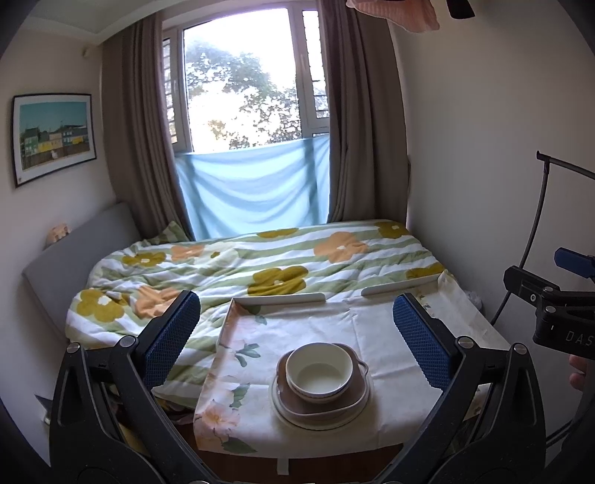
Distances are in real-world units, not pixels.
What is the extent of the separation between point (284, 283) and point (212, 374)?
0.615 meters

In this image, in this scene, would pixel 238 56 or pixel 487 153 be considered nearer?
pixel 487 153

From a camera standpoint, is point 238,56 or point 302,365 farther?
point 238,56

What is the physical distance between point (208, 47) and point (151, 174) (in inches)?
42.07

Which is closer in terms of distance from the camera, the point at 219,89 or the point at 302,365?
the point at 302,365

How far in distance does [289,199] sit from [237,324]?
48.20 inches

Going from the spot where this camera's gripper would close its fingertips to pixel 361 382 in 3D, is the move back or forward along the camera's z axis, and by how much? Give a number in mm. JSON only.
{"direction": "forward", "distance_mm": 173}

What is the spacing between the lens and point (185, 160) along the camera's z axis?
151.1 centimetres

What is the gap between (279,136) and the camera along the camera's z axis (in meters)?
1.561

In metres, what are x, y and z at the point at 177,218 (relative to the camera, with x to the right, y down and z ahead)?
(-0.935, -0.077, 1.599)

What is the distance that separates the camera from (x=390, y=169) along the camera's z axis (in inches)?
55.84

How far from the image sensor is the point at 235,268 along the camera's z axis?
1.153m

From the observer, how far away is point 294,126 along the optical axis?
5.062ft

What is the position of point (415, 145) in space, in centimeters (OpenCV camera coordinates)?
(74.3, -52.1, 123.5)

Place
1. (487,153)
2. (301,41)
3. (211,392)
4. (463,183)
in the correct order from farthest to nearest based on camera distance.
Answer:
(301,41) > (463,183) > (487,153) > (211,392)

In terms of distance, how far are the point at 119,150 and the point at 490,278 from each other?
2.329m

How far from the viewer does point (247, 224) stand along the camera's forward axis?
1724 mm

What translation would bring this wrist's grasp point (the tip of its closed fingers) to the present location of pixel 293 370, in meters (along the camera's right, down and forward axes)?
(-0.006, 0.219, 0.221)

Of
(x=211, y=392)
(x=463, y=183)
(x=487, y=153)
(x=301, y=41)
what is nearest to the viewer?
(x=211, y=392)

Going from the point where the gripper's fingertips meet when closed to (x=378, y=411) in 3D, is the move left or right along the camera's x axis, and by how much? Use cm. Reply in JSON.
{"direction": "right", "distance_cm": 15.3}

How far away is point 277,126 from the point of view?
1.535m

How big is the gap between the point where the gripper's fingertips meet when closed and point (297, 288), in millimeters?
855

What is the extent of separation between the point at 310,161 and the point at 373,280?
3.252 ft

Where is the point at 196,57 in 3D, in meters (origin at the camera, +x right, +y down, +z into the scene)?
(-0.770, -1.304, 1.255)

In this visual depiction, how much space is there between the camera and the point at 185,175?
155.2 cm

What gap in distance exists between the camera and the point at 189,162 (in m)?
1.521

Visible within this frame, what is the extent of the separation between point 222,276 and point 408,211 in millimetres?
1285
